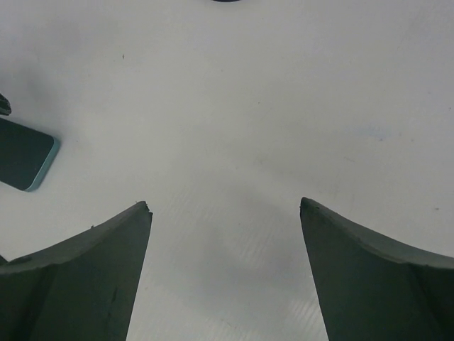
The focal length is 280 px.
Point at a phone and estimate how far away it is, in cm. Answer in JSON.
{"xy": [25, 162], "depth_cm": 32.1}
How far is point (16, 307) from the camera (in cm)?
5.6
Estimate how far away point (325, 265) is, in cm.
11.1
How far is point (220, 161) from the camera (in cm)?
28.9
